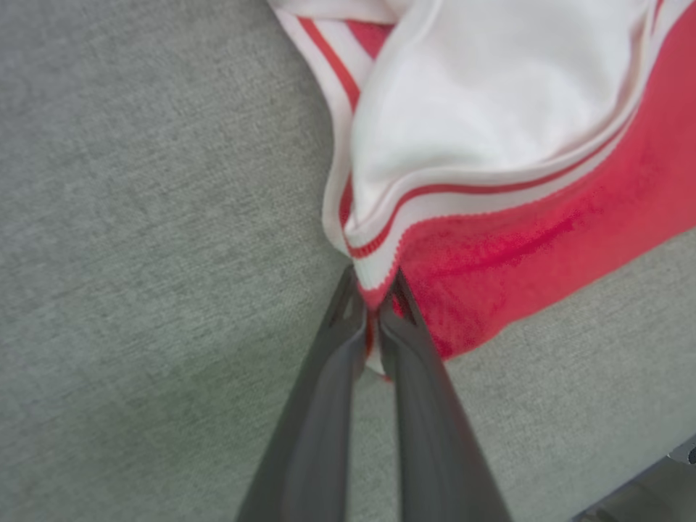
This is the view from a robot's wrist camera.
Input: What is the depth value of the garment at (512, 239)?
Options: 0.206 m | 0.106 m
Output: 0.106 m
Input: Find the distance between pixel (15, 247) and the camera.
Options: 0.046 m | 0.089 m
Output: 0.089 m
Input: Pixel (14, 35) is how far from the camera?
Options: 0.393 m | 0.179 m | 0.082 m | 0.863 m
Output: 0.082 m
